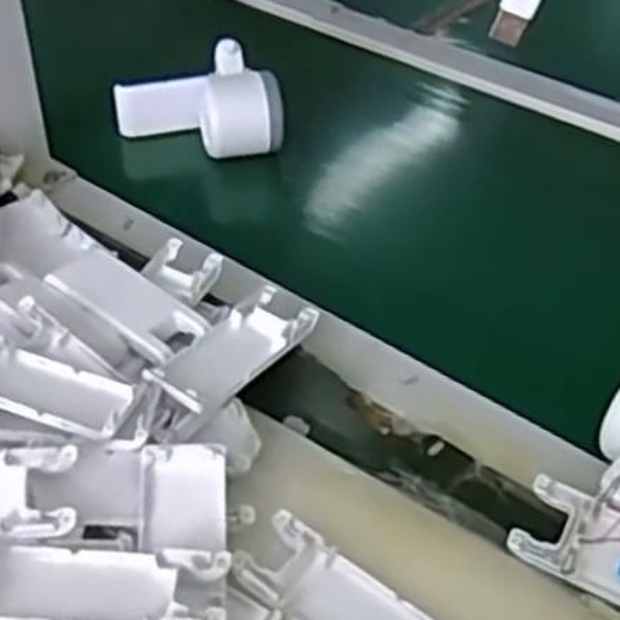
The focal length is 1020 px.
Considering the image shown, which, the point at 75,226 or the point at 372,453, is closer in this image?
the point at 372,453

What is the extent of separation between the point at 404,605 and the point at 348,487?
72 millimetres

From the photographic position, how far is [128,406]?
0.48 meters

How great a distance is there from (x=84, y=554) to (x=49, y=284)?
190 mm

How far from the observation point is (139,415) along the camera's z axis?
0.49 metres

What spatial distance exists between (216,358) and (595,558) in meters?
0.21

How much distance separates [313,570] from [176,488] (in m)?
0.07

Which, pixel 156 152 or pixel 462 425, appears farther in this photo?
pixel 156 152

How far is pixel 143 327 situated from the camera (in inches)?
21.77

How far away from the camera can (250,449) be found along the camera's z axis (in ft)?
1.67

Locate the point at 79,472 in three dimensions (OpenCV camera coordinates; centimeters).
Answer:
(-10.7, 7.5, 47.4)

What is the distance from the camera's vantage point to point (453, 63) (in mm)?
884

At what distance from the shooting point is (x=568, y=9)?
3.125 ft

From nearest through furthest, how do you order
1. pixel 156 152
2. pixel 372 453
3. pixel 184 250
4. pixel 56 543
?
pixel 56 543 < pixel 372 453 < pixel 184 250 < pixel 156 152

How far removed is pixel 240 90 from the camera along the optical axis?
725mm

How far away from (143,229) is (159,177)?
0.12 m

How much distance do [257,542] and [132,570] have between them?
5.8cm

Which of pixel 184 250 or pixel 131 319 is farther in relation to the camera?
pixel 184 250

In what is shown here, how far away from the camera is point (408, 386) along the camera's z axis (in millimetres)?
566

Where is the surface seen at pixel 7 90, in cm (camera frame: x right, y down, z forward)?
(-20.3, -14.7, 67.7)

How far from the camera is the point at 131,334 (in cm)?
55.2

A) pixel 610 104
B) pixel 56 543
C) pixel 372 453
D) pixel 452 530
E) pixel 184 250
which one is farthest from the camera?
pixel 610 104

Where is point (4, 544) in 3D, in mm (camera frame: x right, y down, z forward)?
(-130, 100, 433)
